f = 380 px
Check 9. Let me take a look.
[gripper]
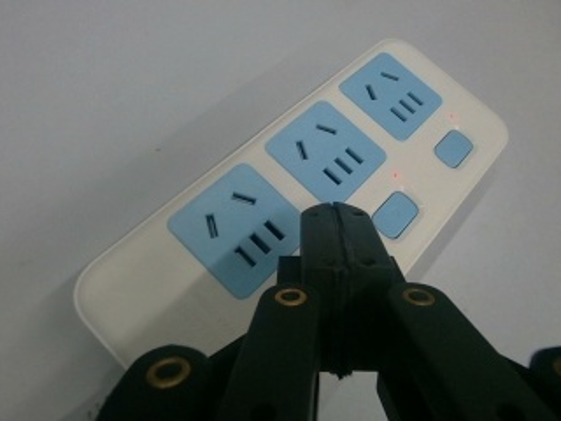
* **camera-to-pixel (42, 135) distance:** 156 millimetres
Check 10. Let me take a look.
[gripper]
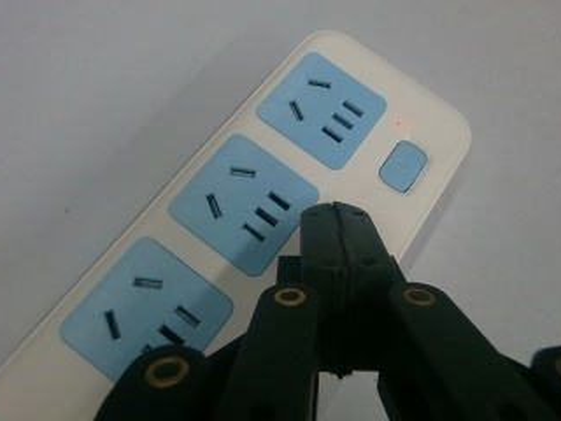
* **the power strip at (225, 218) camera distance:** 114 millimetres
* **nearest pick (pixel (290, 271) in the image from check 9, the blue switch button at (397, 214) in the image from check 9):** pixel (290, 271) in the image from check 9
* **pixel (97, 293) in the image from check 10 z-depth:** 105 millimetres
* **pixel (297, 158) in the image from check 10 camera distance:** 122 millimetres
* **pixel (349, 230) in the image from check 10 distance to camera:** 88 millimetres
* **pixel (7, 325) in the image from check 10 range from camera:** 130 millimetres
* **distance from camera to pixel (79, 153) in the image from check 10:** 148 millimetres
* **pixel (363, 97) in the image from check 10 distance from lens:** 131 millimetres
